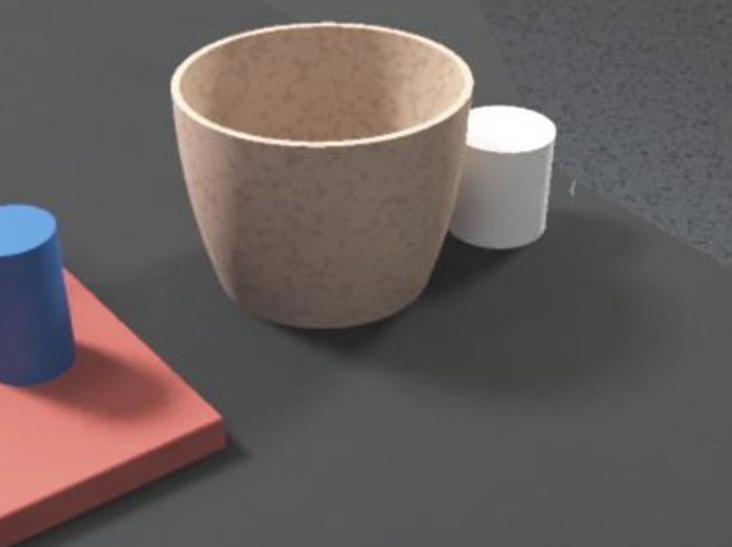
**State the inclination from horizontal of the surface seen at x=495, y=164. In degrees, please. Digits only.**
90

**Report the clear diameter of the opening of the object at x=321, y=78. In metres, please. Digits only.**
0.077

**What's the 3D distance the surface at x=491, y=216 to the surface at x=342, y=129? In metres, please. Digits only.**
0.054

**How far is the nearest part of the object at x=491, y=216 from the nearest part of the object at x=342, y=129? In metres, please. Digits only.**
0.006

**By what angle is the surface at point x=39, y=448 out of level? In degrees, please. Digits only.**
0

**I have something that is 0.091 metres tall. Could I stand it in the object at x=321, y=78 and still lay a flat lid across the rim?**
No.

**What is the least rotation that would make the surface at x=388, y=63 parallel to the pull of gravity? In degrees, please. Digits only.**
3

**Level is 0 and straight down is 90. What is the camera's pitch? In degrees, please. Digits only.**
32

